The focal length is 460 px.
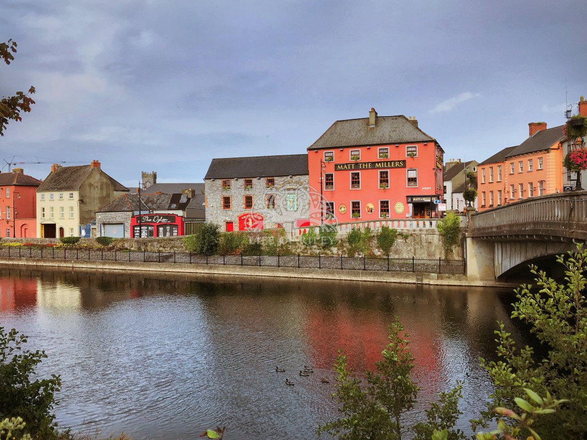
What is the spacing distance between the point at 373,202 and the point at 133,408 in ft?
113

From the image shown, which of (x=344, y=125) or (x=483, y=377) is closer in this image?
(x=483, y=377)

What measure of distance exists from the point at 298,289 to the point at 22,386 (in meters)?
22.4

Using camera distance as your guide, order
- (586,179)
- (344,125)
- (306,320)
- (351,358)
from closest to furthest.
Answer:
(351,358) → (306,320) → (586,179) → (344,125)

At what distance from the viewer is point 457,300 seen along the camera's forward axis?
2561cm

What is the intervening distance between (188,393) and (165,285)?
21112 millimetres

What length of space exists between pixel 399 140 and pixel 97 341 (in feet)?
108

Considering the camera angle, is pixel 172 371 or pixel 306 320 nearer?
pixel 172 371

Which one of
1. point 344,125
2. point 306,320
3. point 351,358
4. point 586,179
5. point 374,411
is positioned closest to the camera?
point 374,411

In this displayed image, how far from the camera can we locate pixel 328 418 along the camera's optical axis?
37.1ft

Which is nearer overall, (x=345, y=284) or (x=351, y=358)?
(x=351, y=358)

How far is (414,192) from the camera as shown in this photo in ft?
140

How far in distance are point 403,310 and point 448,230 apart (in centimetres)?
1168

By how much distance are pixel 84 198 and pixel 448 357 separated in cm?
5583

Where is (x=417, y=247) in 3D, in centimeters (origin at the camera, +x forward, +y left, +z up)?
(3466, -945, -212)

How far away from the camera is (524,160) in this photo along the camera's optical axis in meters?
48.3

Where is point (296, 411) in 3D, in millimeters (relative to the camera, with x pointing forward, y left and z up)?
(11746, -86, -4938)

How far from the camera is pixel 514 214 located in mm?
22463

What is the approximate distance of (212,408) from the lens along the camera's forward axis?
12.1m

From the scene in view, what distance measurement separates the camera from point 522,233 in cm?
2035

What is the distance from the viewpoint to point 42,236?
203 ft

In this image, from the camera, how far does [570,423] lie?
5147 millimetres

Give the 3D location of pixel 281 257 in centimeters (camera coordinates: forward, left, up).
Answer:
(3725, 95, -310)
